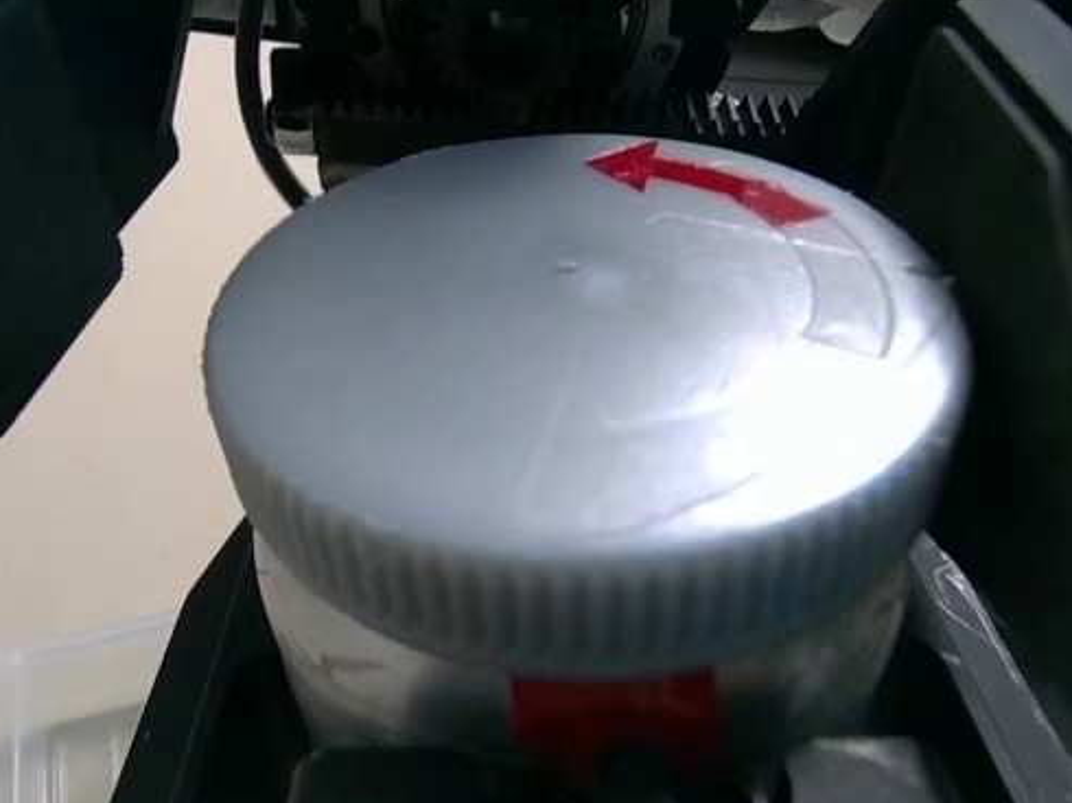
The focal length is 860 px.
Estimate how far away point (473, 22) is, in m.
0.111
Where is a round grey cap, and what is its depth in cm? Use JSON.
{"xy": [572, 403], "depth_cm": 6.1}
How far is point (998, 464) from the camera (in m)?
0.067
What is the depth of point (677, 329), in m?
0.066
